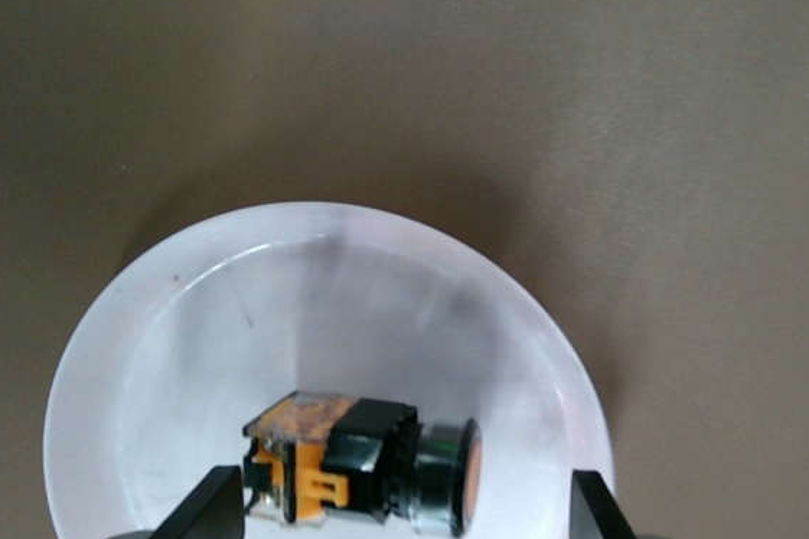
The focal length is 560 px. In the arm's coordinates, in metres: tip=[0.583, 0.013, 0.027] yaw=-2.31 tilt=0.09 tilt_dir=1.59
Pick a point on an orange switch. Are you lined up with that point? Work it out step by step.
Orange switch: pixel (362, 463)
Spot straight below the gripper: (412, 483)
Gap right in the image ≈ -0.013 m
Gap up in the image ≈ 0.010 m
Image right, in the arm's axes = (cos(yaw), sin(yaw)) = (cos(-2.31), sin(-2.31)) = (-0.674, -0.739)
Image up, in the arm's axes = (-sin(yaw), cos(yaw)) = (0.739, -0.674)
Move = gap right × image right + gap up × image up = -0.013 × (-0.674, -0.739) + 0.010 × (0.739, -0.674) = (0.016, 0.003) m
New position = tip + move = (0.583, 0.013) + (0.016, 0.003) = (0.599, 0.016) m
Distance to move = √(0.016² + 0.003²) = 0.016 m
Lined up (within 0.02 m)? 0.016 < 0.02, so yes
